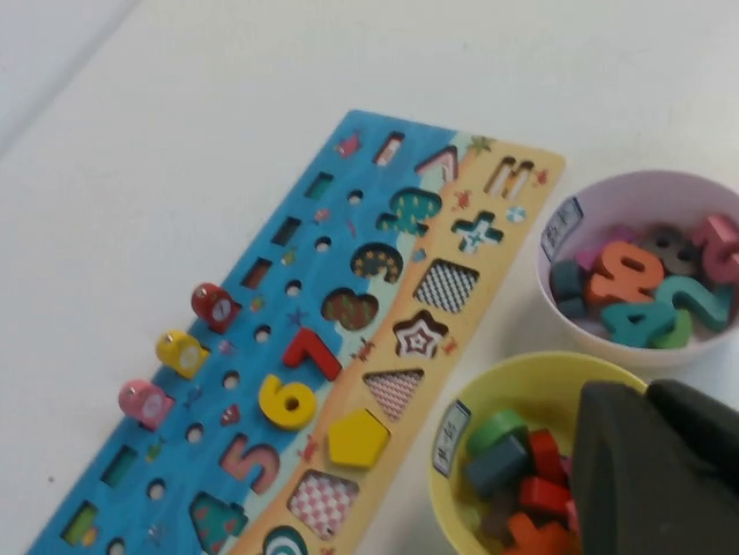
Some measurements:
### I want to know how far the spot at pixel column 398, row 205 is from the camera. Round it. Reply in plain English.
The distance from the camera to the spot at pixel column 398, row 205 is 0.48 meters.

### which of the spot at pixel column 168, row 278 and the spot at pixel column 111, row 78 does the camera see from farther away
Reply in plain English.
Of the spot at pixel column 168, row 278 and the spot at pixel column 111, row 78, the more remote from the camera is the spot at pixel column 111, row 78.

### Determine the distance from the spot at pixel column 200, row 460 to the spot at pixel column 390, row 57. Round it. Reply in plain English.
A string stretched from the spot at pixel column 200, row 460 to the spot at pixel column 390, row 57 would measure 0.34 meters.

### Tell me the distance between the camera and the spot at pixel column 343, row 154. Round it. Reply in plain English.
The distance between the lens and the spot at pixel column 343, row 154 is 0.52 meters.

### Please tell me the depth of the spot at pixel column 390, row 57 as seen from the camera. Round it. Reply in plain English.
The picture puts the spot at pixel column 390, row 57 at a depth of 0.56 meters.

### How far is the spot at pixel column 186, row 409 from me, looking through this camera? Round it. Reply in plain English.
From the viewpoint of this photo, the spot at pixel column 186, row 409 is 0.43 meters away.

